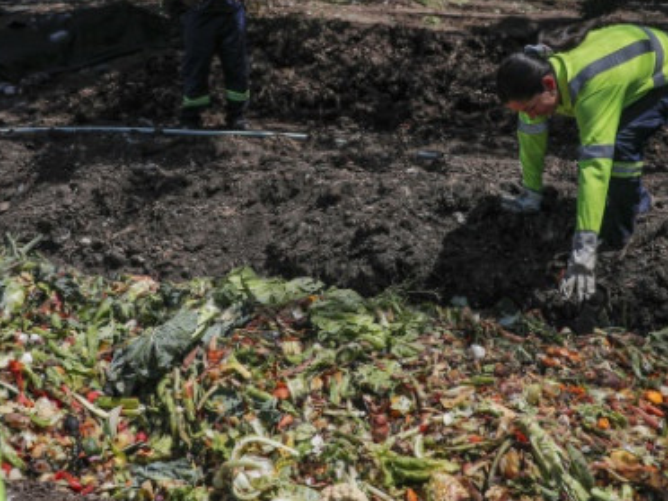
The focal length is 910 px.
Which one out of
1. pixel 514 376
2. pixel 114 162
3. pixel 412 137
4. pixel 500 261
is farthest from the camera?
pixel 412 137

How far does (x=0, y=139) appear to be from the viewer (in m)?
7.55

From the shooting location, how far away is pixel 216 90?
945cm

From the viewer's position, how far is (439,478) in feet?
12.0

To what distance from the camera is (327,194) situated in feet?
19.8

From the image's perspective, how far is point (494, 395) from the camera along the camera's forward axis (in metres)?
4.27

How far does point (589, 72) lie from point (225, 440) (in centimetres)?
274

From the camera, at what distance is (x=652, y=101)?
553 cm

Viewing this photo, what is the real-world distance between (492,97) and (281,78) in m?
2.17

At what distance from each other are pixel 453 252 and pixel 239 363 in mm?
1680

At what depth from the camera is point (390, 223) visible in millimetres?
5625

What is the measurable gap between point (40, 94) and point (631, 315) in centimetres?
655

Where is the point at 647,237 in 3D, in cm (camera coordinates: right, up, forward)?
(181, 8, 553)

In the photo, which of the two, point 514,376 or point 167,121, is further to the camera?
point 167,121

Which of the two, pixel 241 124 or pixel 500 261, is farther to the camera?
pixel 241 124

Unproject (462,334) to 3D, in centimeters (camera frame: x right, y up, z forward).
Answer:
(66, -43, 486)

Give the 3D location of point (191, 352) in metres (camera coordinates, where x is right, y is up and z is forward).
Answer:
(-0.69, -0.50, 4.39)

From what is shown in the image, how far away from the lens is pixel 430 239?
5.53 m

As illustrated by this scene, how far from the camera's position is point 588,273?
4961mm

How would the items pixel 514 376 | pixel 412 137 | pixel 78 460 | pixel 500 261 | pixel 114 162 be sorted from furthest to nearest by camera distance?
pixel 412 137, pixel 114 162, pixel 500 261, pixel 514 376, pixel 78 460

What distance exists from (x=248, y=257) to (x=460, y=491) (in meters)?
2.50

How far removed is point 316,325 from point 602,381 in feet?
4.58
